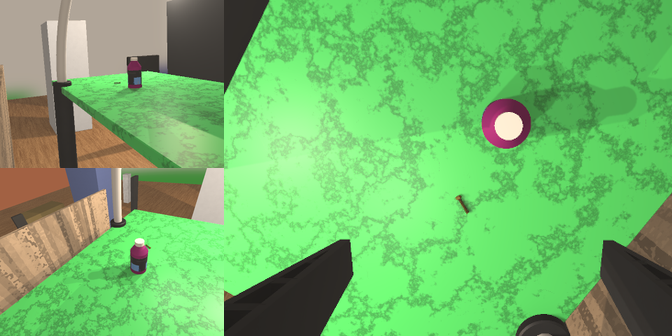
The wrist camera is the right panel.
Which is closer: the bottle located at 506,123, the bolt located at 462,203?
The bottle
Where along the depth axis is the spot at pixel 403,52, counting from the camera?
0.499 meters
distance from camera to the spot at pixel 294,204?
0.556 meters
Is the spot at pixel 531,152 in excess of 1 meter from the lens? True or false?
False
